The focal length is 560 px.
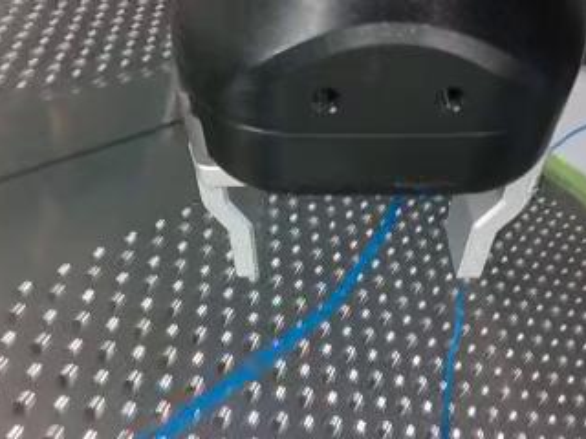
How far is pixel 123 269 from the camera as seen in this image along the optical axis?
0.30 m

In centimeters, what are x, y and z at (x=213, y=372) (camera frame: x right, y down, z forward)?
(-3.9, 7.6, 27.5)

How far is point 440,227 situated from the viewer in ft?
1.37

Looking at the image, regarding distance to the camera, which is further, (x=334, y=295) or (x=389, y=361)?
(x=334, y=295)

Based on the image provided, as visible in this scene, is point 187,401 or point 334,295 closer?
point 187,401

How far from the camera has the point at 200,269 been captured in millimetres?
317

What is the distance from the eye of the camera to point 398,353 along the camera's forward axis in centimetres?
32.0

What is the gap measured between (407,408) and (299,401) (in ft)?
0.20

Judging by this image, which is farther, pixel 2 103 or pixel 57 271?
pixel 2 103

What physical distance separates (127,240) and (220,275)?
0.181 ft

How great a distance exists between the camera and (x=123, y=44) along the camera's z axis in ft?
1.46

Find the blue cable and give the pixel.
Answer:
[334,306]

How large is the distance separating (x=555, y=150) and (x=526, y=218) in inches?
5.92

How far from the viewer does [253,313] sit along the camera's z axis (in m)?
0.31

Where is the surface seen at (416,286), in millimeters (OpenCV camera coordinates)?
(83, 45, 368)

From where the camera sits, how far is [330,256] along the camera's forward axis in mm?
358

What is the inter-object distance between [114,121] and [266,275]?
15.1 centimetres

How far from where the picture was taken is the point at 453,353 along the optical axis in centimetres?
33.3
